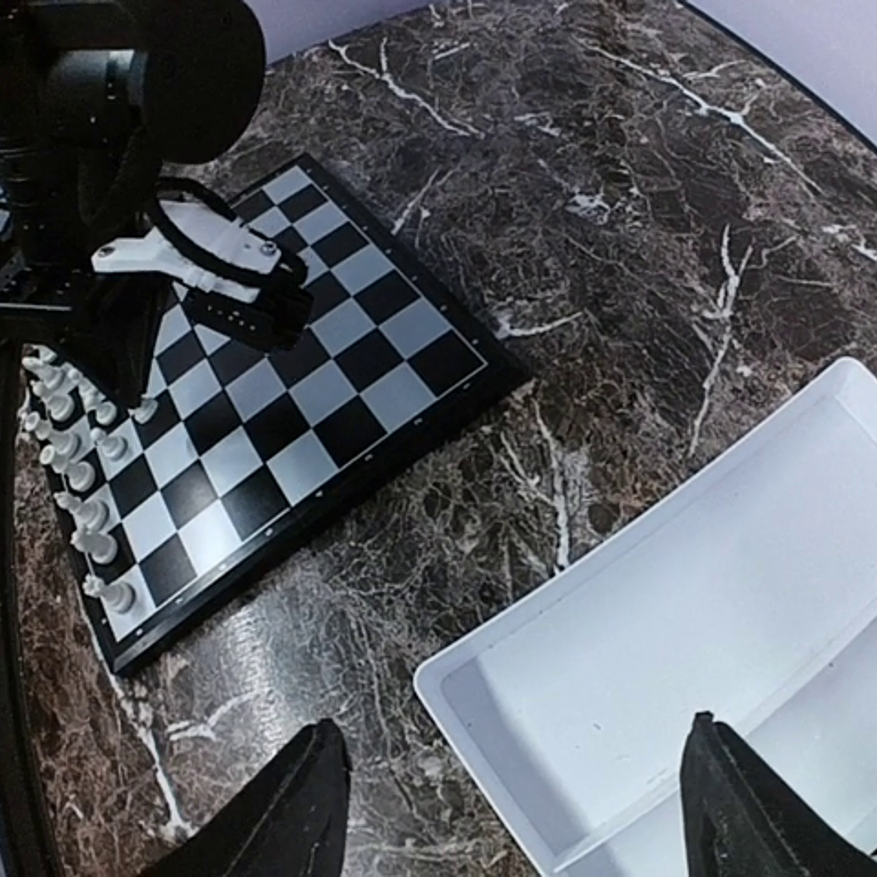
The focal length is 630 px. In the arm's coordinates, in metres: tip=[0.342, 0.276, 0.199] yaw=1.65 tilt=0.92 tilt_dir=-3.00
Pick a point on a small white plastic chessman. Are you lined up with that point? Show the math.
Small white plastic chessman: at (97, 547)
Where the gripper would land, going straight down: (549, 745)
Offset right in the image ≈ -0.246 m
Offset up in the image ≈ 0.084 m
Image right, in the arm's axes = (cos(yaw), sin(yaw)) = (cos(1.65), sin(1.65)) = (-0.079, 0.997)
Image up, in the arm's axes = (-sin(yaw), cos(yaw)) = (-0.997, -0.079)
Move = offset right * image right + offset up * image up = -0.246 * (-0.079, 0.997) + 0.084 * (-0.997, -0.079) = (-0.064, -0.252) m
New position = tip + move = (0.342, 0.276) + (-0.064, -0.252) = (0.278, 0.024) m
Distance to move = sqrt((-0.064)^2 + (-0.252)^2) = 0.260 m
Lined up (within 0.02 m)? 0.260 >= 0.02, so no
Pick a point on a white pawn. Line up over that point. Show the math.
White pawn: at (88, 512)
Where the gripper would land, going straight down: (549, 745)
Offset right in the image ≈ -0.263 m
Offset up in the image ≈ 0.106 m
Image right, in the arm's axes = (cos(yaw), sin(yaw)) = (cos(1.65), sin(1.65)) = (-0.079, 0.997)
Image up, in the arm's axes = (-sin(yaw), cos(yaw)) = (-0.997, -0.079)
Move = offset right * image right + offset up * image up = -0.263 * (-0.079, 0.997) + 0.106 * (-0.997, -0.079) = (-0.085, -0.271) m
New position = tip + move = (0.342, 0.276) + (-0.085, -0.271) = (0.257, 0.005) m
Distance to move = sqrt((-0.085)^2 + (-0.271)^2) = 0.284 m
Already lined up (within 0.02 m)? 0.284 >= 0.02, so no
